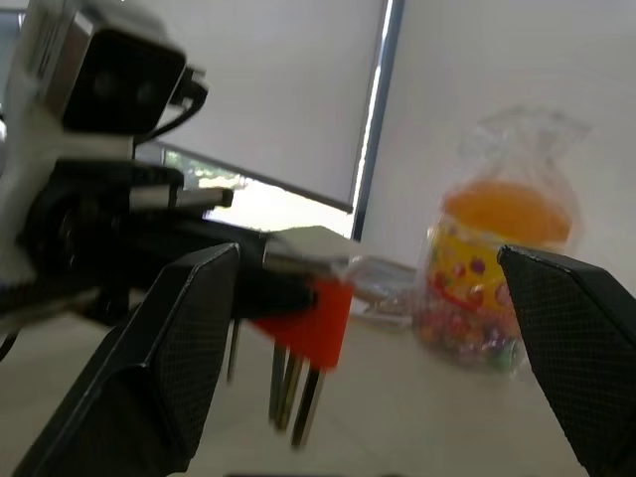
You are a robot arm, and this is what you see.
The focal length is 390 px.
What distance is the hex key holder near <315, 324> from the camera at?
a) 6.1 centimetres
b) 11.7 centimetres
b
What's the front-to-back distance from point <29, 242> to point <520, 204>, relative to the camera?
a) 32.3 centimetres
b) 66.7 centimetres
a
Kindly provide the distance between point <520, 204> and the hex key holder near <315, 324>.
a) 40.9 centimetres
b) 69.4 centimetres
a
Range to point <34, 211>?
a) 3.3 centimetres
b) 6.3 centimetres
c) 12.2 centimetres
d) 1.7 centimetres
c
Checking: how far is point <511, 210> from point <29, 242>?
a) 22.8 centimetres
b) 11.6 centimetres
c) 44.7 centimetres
c
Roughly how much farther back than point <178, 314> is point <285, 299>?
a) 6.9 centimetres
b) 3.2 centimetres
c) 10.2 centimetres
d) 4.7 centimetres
d
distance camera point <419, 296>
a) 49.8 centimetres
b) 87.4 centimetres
a
